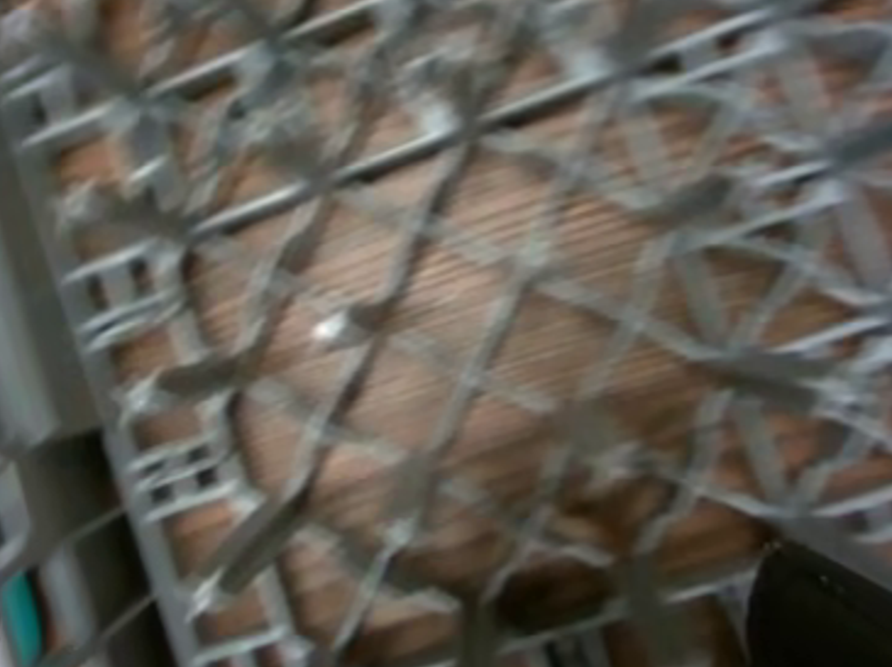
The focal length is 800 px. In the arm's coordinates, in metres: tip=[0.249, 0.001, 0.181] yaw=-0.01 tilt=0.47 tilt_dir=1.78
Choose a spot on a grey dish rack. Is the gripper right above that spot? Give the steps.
Grey dish rack: at (355, 13)
Spot straight below the gripper: (427, 402)
Error right in the picture: about -0.024 m
Error up in the picture: about 0.135 m
Picture right, in the arm's axes = (cos(yaw), sin(yaw)) = (cos(-0.01), sin(-0.01)) = (1.000, -0.010)
Picture up, in the arm's axes = (-sin(yaw), cos(yaw)) = (0.010, 1.000)
Move = error right * picture right + error up * picture up = -0.024 * (1.000, -0.010) + 0.135 * (0.010, 1.000) = (-0.023, 0.135) m
Target = tip + move = (0.249, 0.001) + (-0.023, 0.135) = (0.226, 0.136) m
Distance to move = sqrt((-0.023)^2 + 0.135^2) = 0.137 m
Lined up (within 0.02 m)? 0.137 >= 0.02, so no
